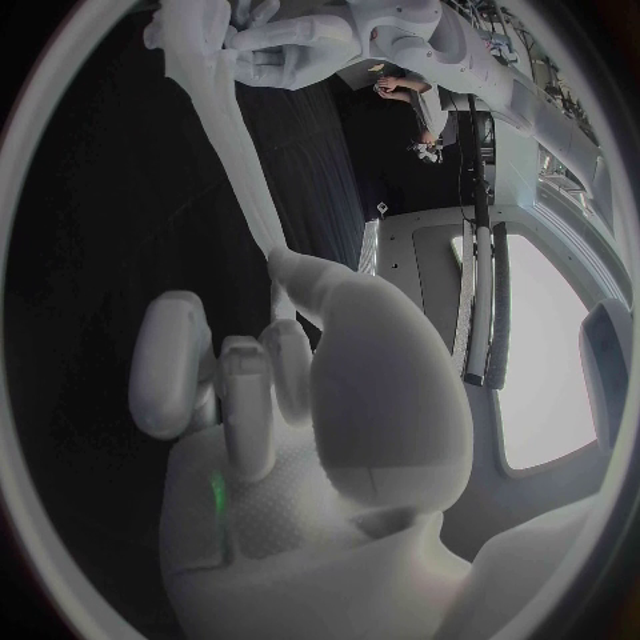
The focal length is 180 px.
**Question:** How far is point 423,140 from point 152,275, in centimetres? Just the number.
**Answer:** 188.5

**Question:** How far is point 467,322 from point 426,151, in centimetres? Just the number.
**Answer:** 151.1

**Question:** Which of point 423,140 and point 152,275 is at the front, depth-wise?
**Answer:** point 152,275

